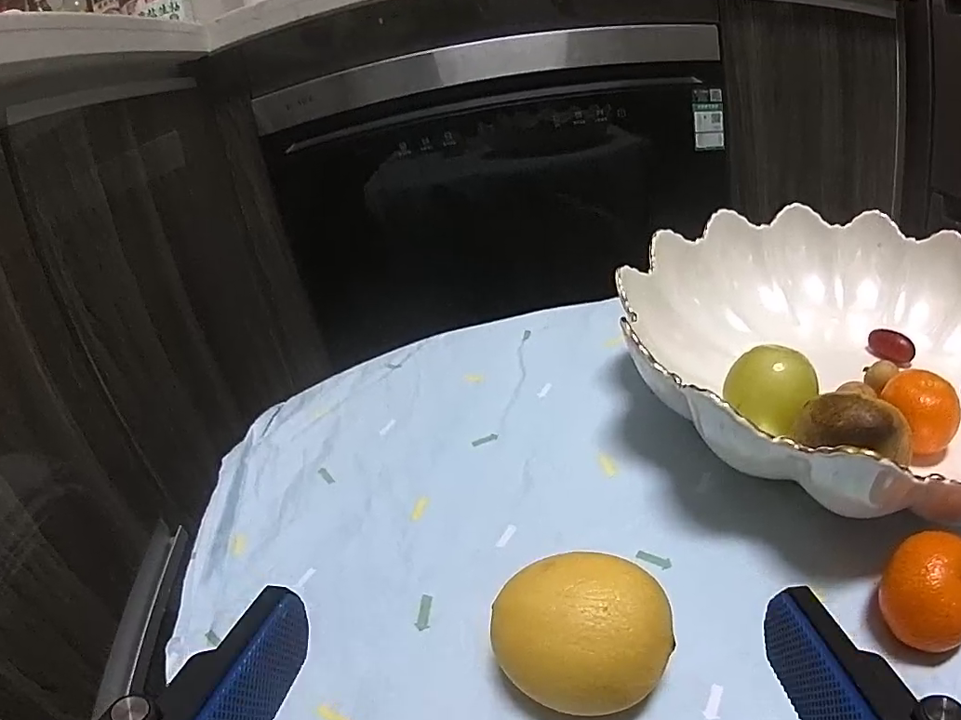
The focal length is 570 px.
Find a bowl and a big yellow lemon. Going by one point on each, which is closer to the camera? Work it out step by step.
Bowl: at (803, 283), depth: about 36.3 cm
Big yellow lemon: at (580, 627), depth: about 15.5 cm
Depths: 15.5 < 36.3
Answer: big yellow lemon
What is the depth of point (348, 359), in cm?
76.6
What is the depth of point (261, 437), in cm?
33.3
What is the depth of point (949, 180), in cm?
64.0
